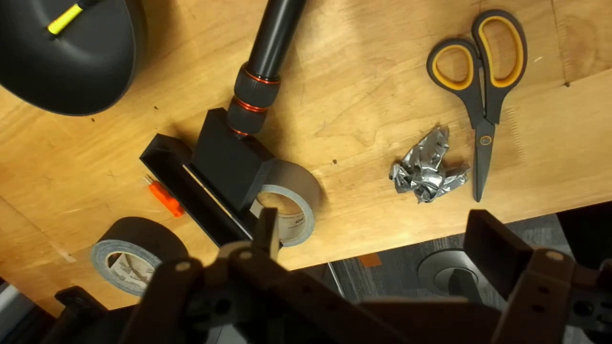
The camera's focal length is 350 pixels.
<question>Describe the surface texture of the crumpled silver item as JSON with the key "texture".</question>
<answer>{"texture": "wrinkled and shiny"}</answer>
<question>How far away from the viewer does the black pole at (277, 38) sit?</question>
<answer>277 mm.</answer>
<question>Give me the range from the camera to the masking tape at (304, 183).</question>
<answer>396 mm.</answer>
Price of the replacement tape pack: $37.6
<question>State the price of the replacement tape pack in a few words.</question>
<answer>$37.6</answer>
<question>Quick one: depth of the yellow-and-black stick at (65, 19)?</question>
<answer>348 mm.</answer>
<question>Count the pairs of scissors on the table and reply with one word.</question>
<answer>One</answer>
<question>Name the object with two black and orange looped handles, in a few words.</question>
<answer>a pair of scissors</answer>
